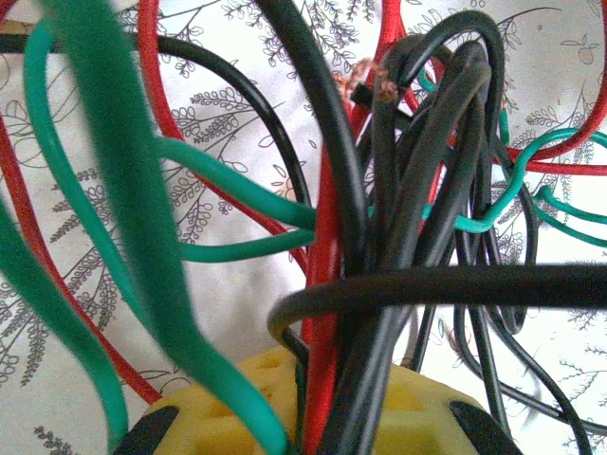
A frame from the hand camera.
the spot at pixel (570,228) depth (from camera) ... 138 millimeters
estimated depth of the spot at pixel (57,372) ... 89 millimeters
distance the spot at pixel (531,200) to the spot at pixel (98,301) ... 142 millimeters
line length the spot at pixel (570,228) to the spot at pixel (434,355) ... 75 millimeters
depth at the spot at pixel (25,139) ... 96 millimeters
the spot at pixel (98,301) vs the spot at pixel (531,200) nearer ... the spot at pixel (98,301)
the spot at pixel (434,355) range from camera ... 116 millimeters
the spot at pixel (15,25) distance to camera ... 100 millimeters
